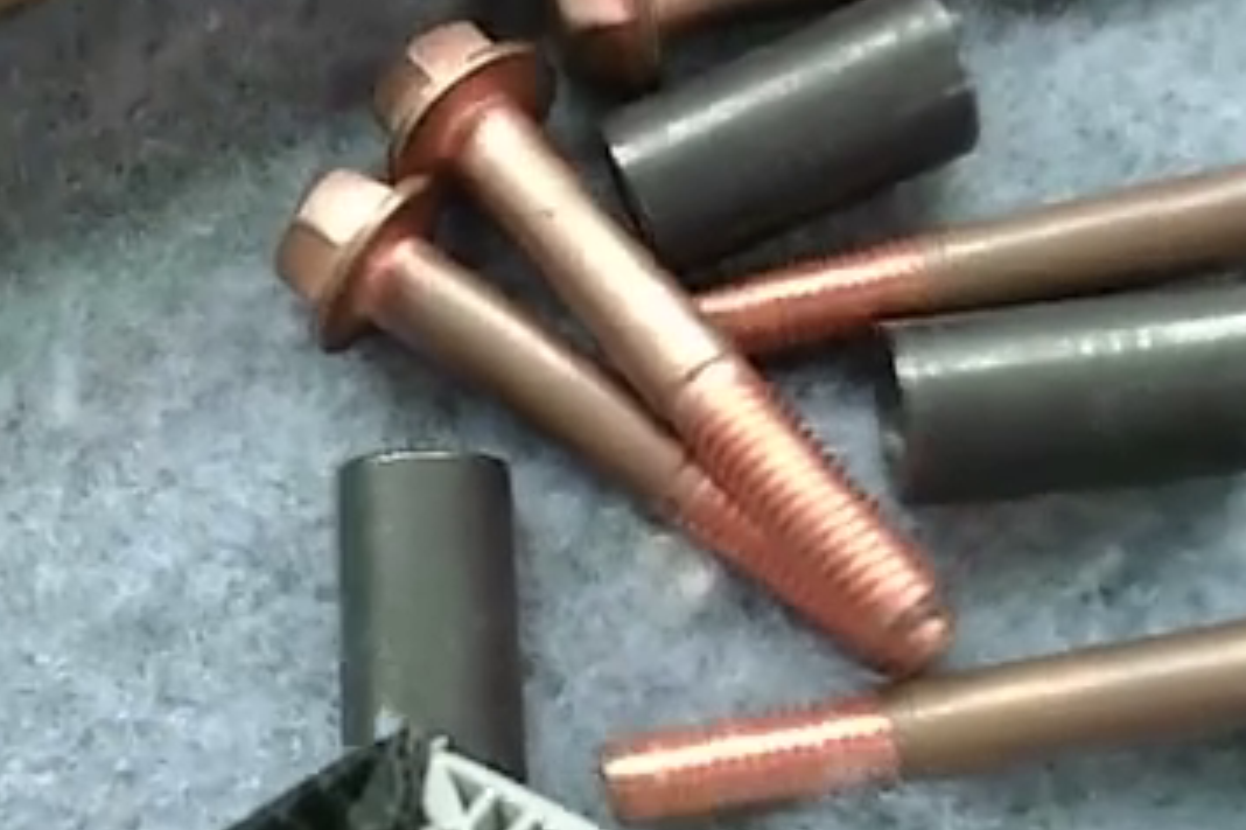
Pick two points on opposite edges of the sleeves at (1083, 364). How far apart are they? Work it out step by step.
Actual span ≈ 1.8 cm
Edges: (1075, 298), (1099, 489)
Span in pixels = √((1099 − 1075)² + (489 − 298)²) = 193 px
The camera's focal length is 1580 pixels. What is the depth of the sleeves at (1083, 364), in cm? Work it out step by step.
Distance from the camera = focal length × actual span ÷ span in pixels = 1580 × 1.8 ÷ 193 = 14.7 cm
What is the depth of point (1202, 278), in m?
0.150
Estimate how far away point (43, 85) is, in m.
0.179
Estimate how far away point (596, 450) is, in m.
0.157
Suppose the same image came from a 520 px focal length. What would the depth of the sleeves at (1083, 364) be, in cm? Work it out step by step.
Distance from the camera = focal length × actual span ÷ span in pixels = 520 × 1.8 ÷ 193 = 4.8 cm
